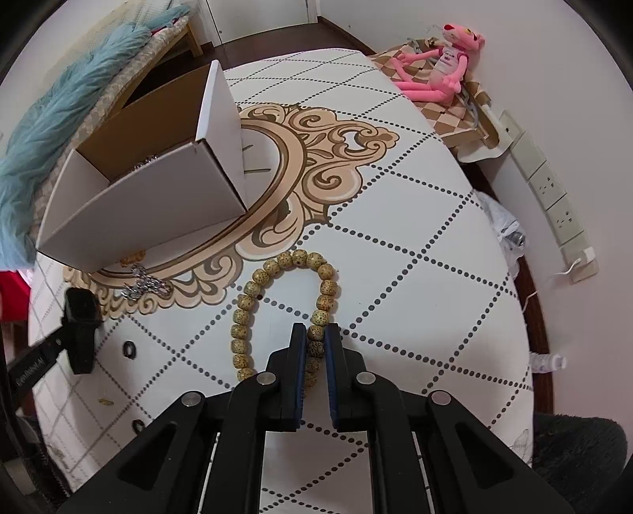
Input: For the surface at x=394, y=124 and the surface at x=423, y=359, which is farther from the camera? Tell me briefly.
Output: The surface at x=394, y=124, I'd say.
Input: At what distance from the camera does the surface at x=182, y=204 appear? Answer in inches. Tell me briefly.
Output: 5.1 in from the camera.
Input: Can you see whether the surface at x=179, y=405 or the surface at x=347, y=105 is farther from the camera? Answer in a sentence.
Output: The surface at x=347, y=105 is more distant.
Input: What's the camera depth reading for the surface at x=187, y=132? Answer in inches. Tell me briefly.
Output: Roughly 7.4 in.
